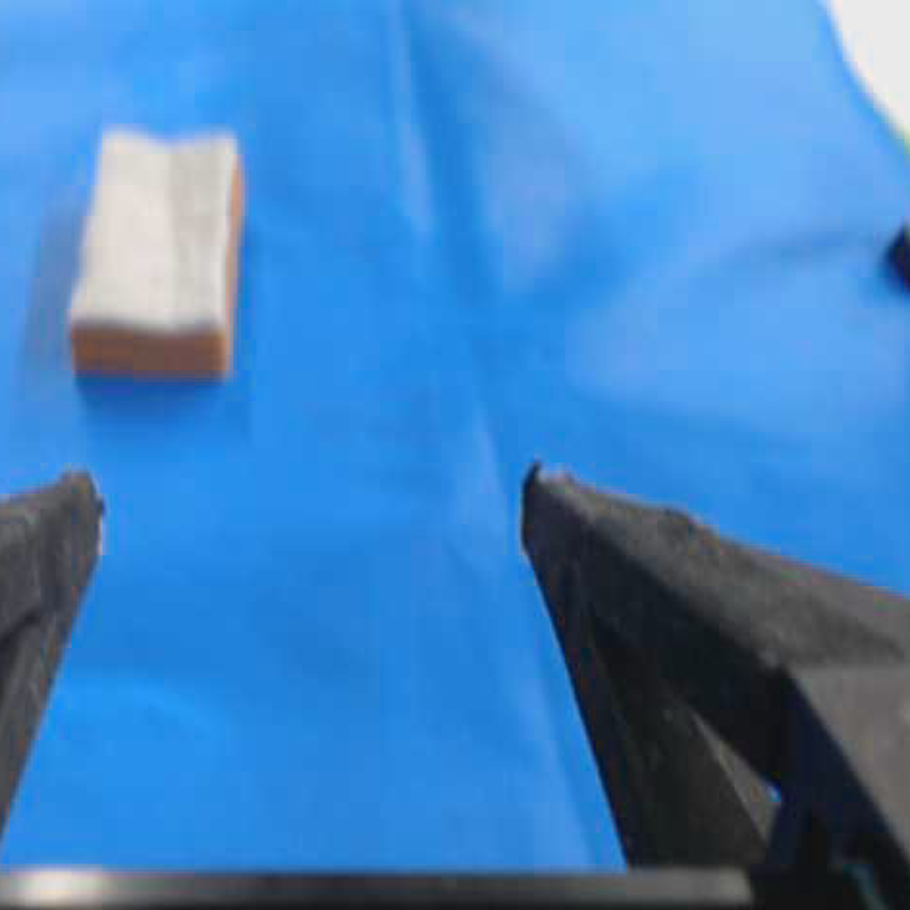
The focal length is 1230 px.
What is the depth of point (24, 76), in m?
0.559
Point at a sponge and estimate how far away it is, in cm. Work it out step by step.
Position in the image: (159, 251)
Opposite edges: (81, 248), (235, 261)
Apparent size = sqrt((235 - 81)^2 + (261 - 248)^2) = 155 px
Real size ≈ 5.6 cm
Depth = focal length * real size / apparent size = 1230 * 5.6 / 155 = 44.4 cm
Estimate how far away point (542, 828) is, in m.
0.337
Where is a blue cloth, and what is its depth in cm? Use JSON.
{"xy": [338, 637], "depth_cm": 37.4}
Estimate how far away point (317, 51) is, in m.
0.586
